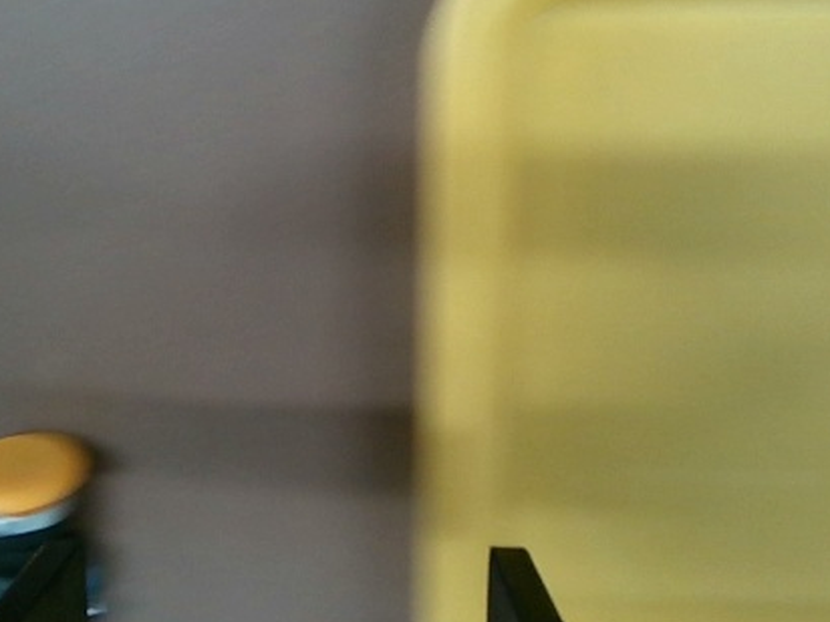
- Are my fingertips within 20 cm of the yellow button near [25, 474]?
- yes
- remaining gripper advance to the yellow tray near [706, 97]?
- 6.8 cm
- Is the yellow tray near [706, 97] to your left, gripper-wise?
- no
